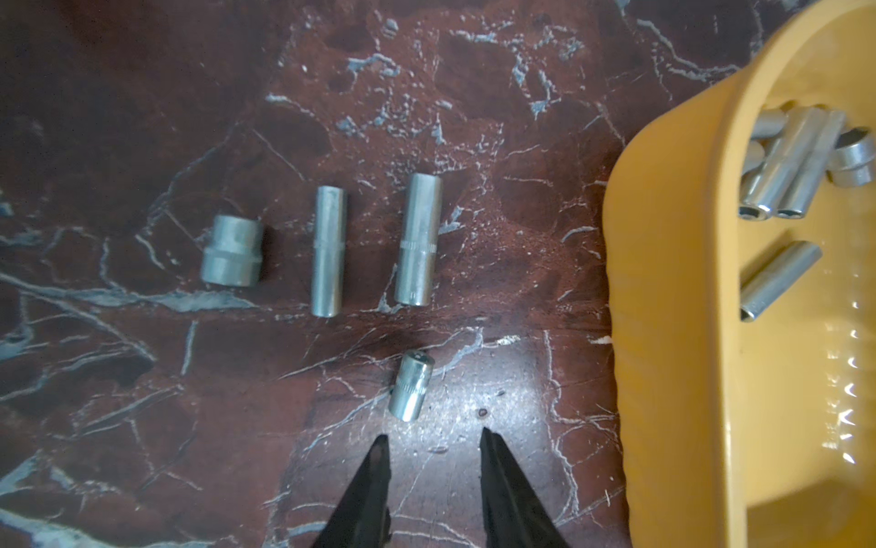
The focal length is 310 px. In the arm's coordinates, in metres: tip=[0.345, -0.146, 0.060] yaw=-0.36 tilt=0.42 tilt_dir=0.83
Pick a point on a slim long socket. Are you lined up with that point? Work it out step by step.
Slim long socket: pixel (330, 227)
Spot straight below the gripper: (425, 397)
Error right in the image ≈ -0.036 m
Error up in the image ≈ 0.064 m
Image right, in the arm's axes = (cos(yaw), sin(yaw)) = (cos(-0.36), sin(-0.36)) = (0.936, -0.352)
Image up, in the arm's axes = (-sin(yaw), cos(yaw)) = (0.352, 0.936)
Move = error right × image right + error up × image up = -0.036 × (0.936, -0.352) + 0.064 × (0.352, 0.936) = (-0.011, 0.073) m
Target = tip + move = (0.345, -0.146) + (-0.011, 0.073) = (0.334, -0.073) m
Distance to move = √((-0.011)² + 0.073²) = 0.074 m
Lined up (within 0.02 m)? 0.074 ≥ 0.02, so no
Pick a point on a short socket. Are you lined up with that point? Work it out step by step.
Short socket: pixel (232, 254)
Spot straight below the gripper: (425, 397)
Error right in the image ≈ -0.068 m
Error up in the image ≈ 0.056 m
Image right, in the arm's axes = (cos(yaw), sin(yaw)) = (cos(-0.36), sin(-0.36)) = (0.936, -0.352)
Image up, in the arm's axes = (-sin(yaw), cos(yaw)) = (0.352, 0.936)
Move = error right × image right + error up × image up = -0.068 × (0.936, -0.352) + 0.056 × (0.352, 0.936) = (-0.044, 0.076) m
Target = tip + move = (0.345, -0.146) + (-0.044, 0.076) = (0.301, -0.070) m
Distance to move = √((-0.044)² + 0.076²) = 0.088 m
Lined up (within 0.02 m)? 0.088 ≥ 0.02, so no
